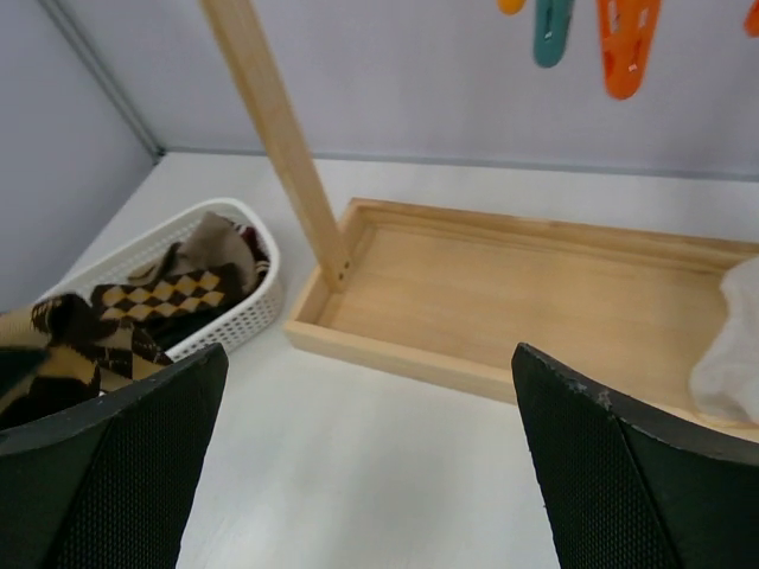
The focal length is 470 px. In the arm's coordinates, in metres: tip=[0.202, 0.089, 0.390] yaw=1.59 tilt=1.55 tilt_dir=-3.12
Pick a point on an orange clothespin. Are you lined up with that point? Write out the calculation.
Orange clothespin: at (629, 20)
Going straight down, the gripper lands at: (449, 552)
Offset right in the image ≈ 0.121 m
Offset up in the image ≈ 0.140 m
Image right, in the arm's axes = (cos(yaw), sin(yaw)) = (cos(1.59), sin(1.59)) = (-0.019, 1.000)
Image up, in the arm's axes = (-sin(yaw), cos(yaw)) = (-1.000, -0.019)
Move = offset right × image right + offset up × image up = 0.121 × (-0.019, 1.000) + 0.140 × (-1.000, -0.019) = (-0.142, 0.118) m
New position = tip + move = (0.202, 0.089) + (-0.142, 0.118) = (0.060, 0.207) m
Distance to move = √((-0.142)² + 0.118²) = 0.185 m
Lined up (within 0.02 m)? 0.185 ≥ 0.02, so no
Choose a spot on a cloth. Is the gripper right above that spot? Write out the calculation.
Cloth: at (90, 355)
Going straight down, the gripper lands at: (449, 552)
Offset right in the image ≈ -0.214 m
Offset up in the image ≈ 0.083 m
Image right, in the arm's axes = (cos(yaw), sin(yaw)) = (cos(1.59), sin(1.59)) = (-0.019, 1.000)
Image up, in the arm's axes = (-sin(yaw), cos(yaw)) = (-1.000, -0.019)
Move = offset right × image right + offset up × image up = -0.214 × (-0.019, 1.000) + 0.083 × (-1.000, -0.019) = (-0.079, -0.216) m
New position = tip + move = (0.202, 0.089) + (-0.079, -0.216) = (0.123, -0.127) m
Distance to move = √((-0.079)² + (-0.216)²) = 0.230 m
Lined up (within 0.02 m)? 0.230 ≥ 0.02, so no
